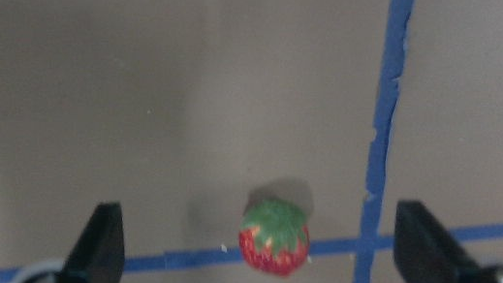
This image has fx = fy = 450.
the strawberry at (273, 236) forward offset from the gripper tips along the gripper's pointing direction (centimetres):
2.8
